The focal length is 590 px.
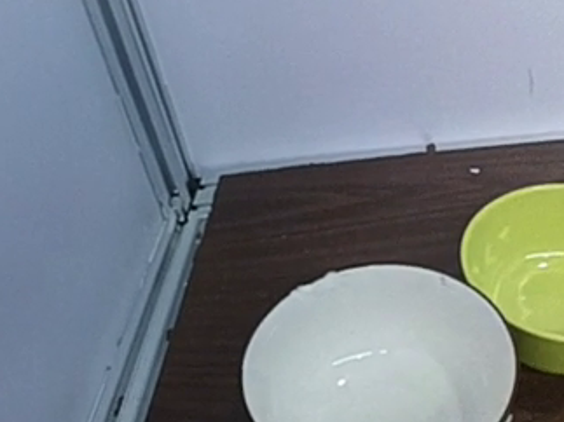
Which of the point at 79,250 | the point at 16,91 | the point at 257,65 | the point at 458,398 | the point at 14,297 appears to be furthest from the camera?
the point at 257,65

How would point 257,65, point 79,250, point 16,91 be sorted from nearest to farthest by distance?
1. point 16,91
2. point 79,250
3. point 257,65

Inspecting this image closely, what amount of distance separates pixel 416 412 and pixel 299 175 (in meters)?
0.243

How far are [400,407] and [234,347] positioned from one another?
11.0 centimetres

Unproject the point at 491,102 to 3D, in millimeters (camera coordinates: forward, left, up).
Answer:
(457, -172, 89)

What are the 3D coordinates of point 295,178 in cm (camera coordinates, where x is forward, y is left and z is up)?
(45.8, -1.1, 2.5)

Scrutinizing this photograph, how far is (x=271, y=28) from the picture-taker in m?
0.442

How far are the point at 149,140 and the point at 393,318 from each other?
0.951ft

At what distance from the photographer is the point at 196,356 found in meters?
0.329

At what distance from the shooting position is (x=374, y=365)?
27.3cm

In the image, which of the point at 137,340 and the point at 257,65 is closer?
the point at 137,340

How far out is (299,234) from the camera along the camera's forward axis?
0.403 metres

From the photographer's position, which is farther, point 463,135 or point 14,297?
point 463,135

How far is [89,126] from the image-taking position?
15.90 inches

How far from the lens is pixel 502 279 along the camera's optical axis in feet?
0.992

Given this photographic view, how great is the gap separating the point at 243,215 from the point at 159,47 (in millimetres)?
155

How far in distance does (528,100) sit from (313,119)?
7.13 inches

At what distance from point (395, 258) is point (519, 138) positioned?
0.188m

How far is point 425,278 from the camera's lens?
10.20 inches

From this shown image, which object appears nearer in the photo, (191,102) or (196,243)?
(196,243)

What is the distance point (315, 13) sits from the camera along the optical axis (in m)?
0.432

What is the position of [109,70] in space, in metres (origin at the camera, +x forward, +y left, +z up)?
(0.440, 0.135, 0.111)

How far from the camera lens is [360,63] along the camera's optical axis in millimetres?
452
